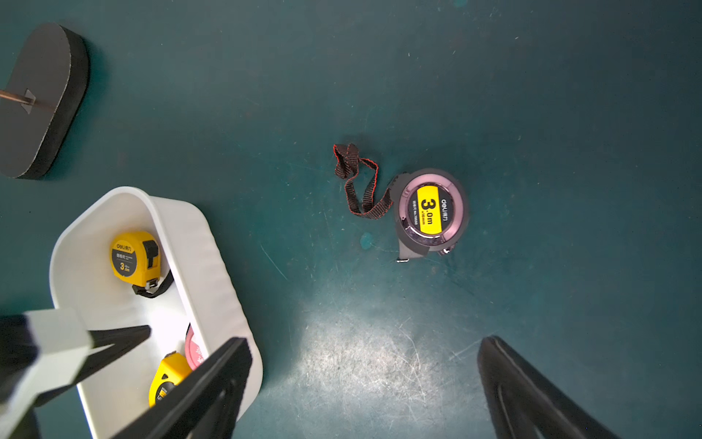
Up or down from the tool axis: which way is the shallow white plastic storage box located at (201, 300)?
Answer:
down
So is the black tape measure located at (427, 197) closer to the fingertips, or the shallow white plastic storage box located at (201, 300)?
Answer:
black tape measure
